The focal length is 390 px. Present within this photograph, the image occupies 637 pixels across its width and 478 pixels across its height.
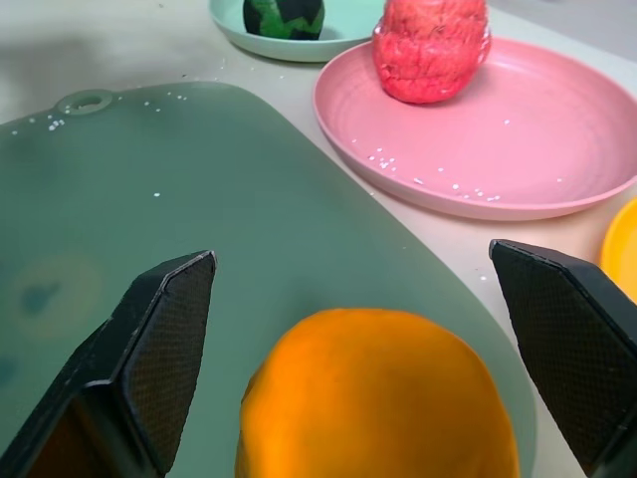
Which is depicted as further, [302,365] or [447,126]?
[447,126]

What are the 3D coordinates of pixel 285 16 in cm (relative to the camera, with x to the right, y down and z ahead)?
(-2.2, -17.0, 29.9)

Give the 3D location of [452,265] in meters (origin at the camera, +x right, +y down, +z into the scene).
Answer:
(0.065, 0.013, 0.184)

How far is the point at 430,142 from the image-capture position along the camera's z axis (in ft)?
0.804

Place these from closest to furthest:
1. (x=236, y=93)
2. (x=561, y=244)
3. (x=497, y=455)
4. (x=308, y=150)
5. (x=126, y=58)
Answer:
(x=497, y=455) → (x=561, y=244) → (x=308, y=150) → (x=236, y=93) → (x=126, y=58)

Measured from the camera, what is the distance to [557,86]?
0.275m

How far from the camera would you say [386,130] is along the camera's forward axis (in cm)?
25.3

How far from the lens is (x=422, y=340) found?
94mm

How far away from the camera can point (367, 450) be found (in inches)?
3.02

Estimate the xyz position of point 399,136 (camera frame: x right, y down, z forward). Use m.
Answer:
(0.054, -0.064, 0.249)

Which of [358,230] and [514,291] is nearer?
[514,291]

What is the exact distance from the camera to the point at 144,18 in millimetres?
398

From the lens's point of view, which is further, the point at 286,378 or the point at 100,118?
the point at 100,118

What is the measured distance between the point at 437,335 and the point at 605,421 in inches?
1.51

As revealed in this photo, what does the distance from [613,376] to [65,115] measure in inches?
12.08

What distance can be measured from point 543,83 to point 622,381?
284mm

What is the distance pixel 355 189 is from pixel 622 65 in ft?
0.976

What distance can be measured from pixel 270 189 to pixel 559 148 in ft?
0.588

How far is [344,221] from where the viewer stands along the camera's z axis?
0.654ft

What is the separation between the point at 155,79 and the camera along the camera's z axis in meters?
0.305

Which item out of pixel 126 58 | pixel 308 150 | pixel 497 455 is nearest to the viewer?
pixel 497 455

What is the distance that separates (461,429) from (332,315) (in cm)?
3.8

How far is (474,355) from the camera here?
94 mm
